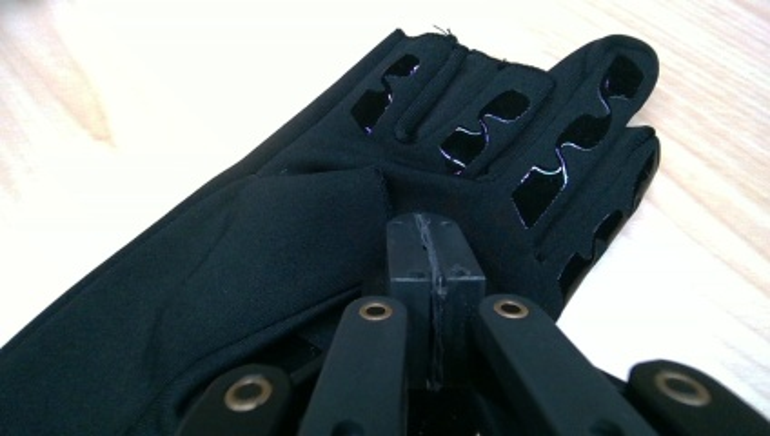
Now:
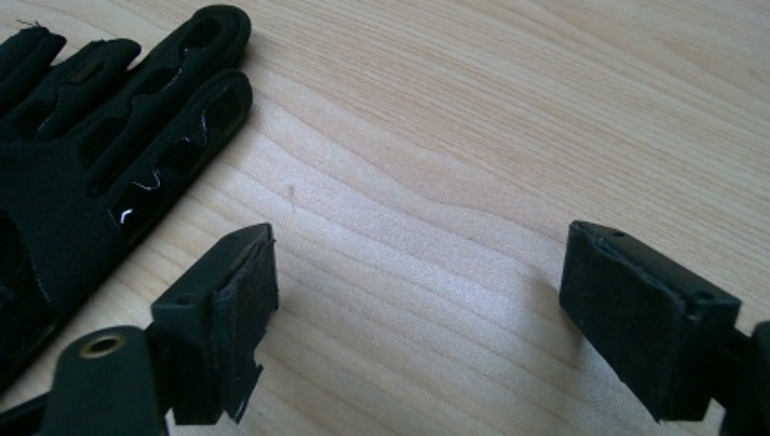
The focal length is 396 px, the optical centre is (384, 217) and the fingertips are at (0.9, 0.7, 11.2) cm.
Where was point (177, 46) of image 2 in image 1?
[595, 87]
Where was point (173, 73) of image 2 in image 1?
[602, 126]
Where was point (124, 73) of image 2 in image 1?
[535, 108]
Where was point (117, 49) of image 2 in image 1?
[537, 83]
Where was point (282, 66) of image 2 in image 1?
[651, 114]
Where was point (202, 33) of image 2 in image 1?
[620, 76]
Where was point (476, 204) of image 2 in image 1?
out of view
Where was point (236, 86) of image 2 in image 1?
[655, 150]
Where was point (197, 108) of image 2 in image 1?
[627, 174]
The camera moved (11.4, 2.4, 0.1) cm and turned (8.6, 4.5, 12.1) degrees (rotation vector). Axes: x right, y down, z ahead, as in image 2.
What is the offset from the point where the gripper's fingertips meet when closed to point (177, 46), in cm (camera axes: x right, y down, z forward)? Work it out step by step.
Same point in image 1: (595, 87)
Lens distortion: small
Corrected for the turn = (595, 87) rotated by (-8.6, -4.5, -12.1) degrees = (526, 119)
Parallax in x = 526 - 177 = 349 px
Pixels from centre = 526 - 384 = 142 px
Depth = (focal length · move right - pixels from centre · move ahead) / parallax = (396 · 11.4 - 142 · 0.1) / 349 = (4514.4 - 14.2) / 349 = 4500.2 / 349 = 12.9 cm
Right of the camera = (x - centre x) · depth / focal length = (177 - 384) · 12.9 / 396 = -6.7 cm
Down from the camera = (y - centre y) · depth / focal length = (46 - 217) · 12.9 / 396 = -5.6 cm
From the fingertips = (right, down, depth) - fingertips = (-6.7, -5.6, 12.9) - (0.9, 0.7, 11.2) = (-7.6, -6.3, 1.7) cm
Is that point where the fingertips would close? no
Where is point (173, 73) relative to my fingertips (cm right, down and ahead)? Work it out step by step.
Same point in image 1: (602, 126)
Lens distortion: small
Corrected for the turn = (602, 126) rotated by (-8.6, -4.5, -12.1) degrees = (542, 151)
Parallax in x = 542 - 173 = 369 px
Pixels from centre = 542 - 384 = 158 px
Depth = (focal length · move right - pixels from centre · move ahead) / parallax = (396 · 11.4 - 158 · 0.1) / 369 = (4514.4 - 15.8) / 369 = 4498.6 / 369 = 12.2 cm
Right of the camera = (x - centre x) · depth / focal length = (173 - 384) · 12.2 / 396 = -6.5 cm
Down from the camera = (y - centre y) · depth / focal length = (73 - 217) · 12.2 / 396 = -4.4 cm
From the fingertips = (right, down, depth) - fingertips = (-6.5, -4.4, 12.2) - (0.9, 0.7, 11.2) = (-7.4, -5.1, 1.0) cm
Is that point where the fingertips would close? no
